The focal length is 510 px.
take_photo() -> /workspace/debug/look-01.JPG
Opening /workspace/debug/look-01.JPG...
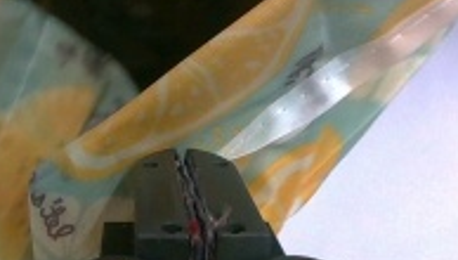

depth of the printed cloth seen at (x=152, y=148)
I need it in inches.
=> 4.6in
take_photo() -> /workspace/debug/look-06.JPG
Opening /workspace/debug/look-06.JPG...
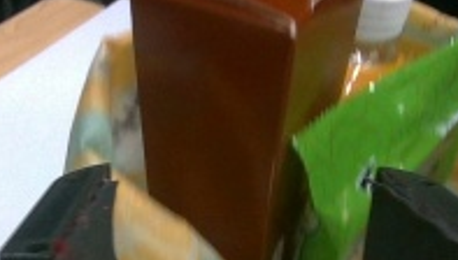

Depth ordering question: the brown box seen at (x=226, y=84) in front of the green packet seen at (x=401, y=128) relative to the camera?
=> Yes
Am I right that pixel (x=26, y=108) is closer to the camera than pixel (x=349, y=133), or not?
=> No
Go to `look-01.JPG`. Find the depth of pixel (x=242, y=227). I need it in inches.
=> 3.3in
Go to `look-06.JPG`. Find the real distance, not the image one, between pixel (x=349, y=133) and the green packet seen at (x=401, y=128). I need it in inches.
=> 1.0in
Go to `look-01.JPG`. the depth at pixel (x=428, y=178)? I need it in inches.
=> 9.9in
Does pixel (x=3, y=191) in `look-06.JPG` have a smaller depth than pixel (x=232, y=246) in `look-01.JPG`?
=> No
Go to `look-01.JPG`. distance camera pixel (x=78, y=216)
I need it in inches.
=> 4.5in
